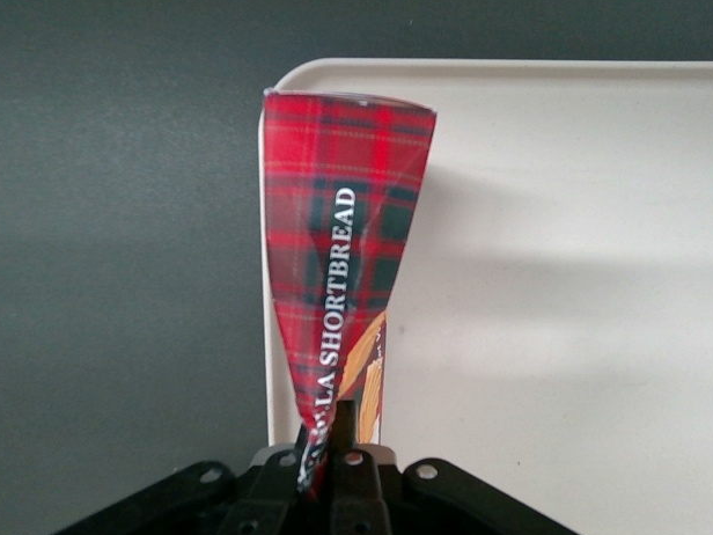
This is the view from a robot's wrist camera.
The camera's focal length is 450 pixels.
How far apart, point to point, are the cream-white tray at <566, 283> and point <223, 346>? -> About 17.9 centimeters
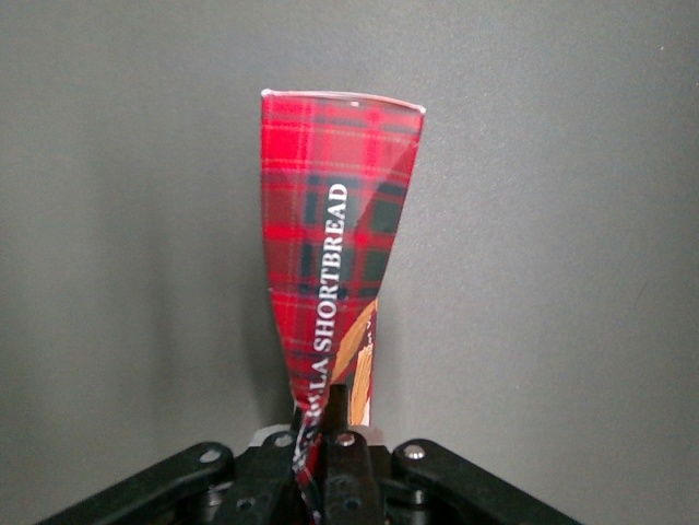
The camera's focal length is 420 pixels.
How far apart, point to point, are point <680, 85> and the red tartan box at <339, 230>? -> About 22.5 centimeters
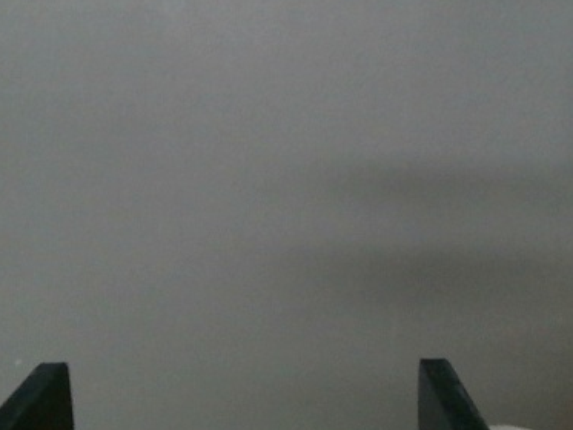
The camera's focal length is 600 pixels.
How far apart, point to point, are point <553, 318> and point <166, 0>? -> About 46.2 centimeters
